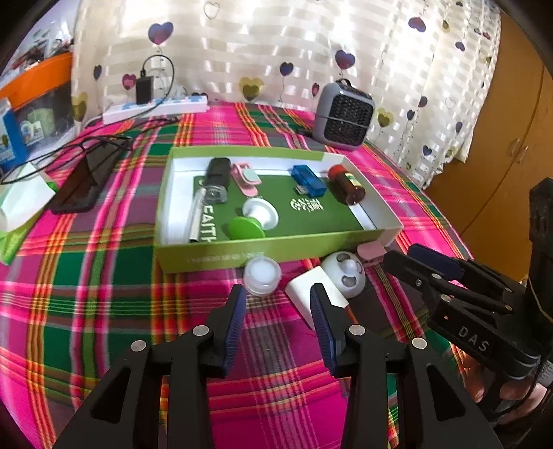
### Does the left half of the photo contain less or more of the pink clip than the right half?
less

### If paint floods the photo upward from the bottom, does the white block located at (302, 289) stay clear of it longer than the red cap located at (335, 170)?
no

